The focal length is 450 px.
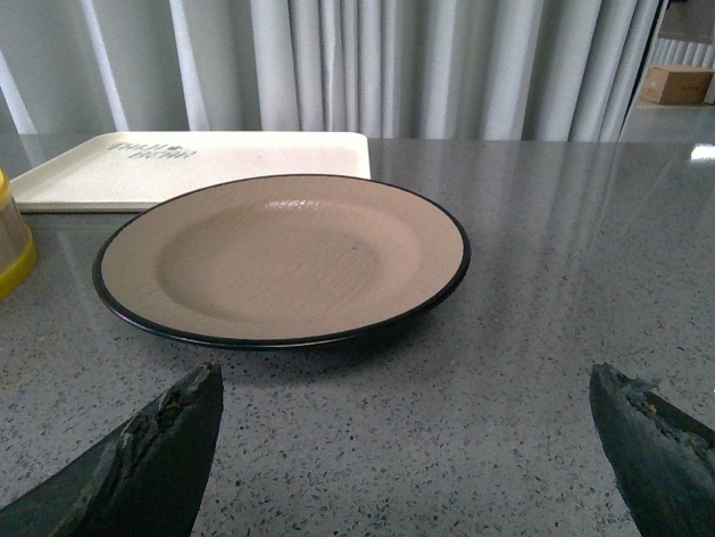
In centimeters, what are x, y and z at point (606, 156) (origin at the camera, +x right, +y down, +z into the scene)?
(34.5, -15.5, 62.3)

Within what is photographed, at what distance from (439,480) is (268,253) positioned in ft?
0.643

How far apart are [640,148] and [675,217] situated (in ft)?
0.882

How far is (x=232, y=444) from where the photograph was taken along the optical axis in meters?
0.207

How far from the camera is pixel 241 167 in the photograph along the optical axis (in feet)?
1.841

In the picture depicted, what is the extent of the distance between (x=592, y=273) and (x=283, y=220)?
0.798 feet

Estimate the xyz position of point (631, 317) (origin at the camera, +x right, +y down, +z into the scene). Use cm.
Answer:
(18.1, 3.3, 29.5)

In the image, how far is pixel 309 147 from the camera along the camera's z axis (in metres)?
0.637

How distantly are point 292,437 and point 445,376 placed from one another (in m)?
0.089

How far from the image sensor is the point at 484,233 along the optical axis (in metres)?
0.406

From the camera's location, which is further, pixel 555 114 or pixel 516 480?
pixel 555 114

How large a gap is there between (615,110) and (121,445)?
77.7 cm

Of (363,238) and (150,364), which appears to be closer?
(150,364)

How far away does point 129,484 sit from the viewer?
6.6 centimetres

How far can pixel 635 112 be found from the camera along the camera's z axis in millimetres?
677

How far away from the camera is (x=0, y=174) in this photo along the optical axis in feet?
1.085

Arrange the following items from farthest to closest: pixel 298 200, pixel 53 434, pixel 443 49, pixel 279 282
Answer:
pixel 443 49 → pixel 298 200 → pixel 279 282 → pixel 53 434

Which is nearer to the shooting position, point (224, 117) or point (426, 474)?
point (426, 474)

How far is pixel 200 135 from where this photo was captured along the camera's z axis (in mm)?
669

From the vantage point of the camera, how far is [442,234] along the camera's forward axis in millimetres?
294

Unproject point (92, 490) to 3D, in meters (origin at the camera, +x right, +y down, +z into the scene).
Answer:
(-0.037, 0.031, 0.062)

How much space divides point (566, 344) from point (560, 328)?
0.63 inches

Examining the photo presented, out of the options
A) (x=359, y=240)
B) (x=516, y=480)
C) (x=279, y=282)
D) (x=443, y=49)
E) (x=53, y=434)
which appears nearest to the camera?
(x=516, y=480)
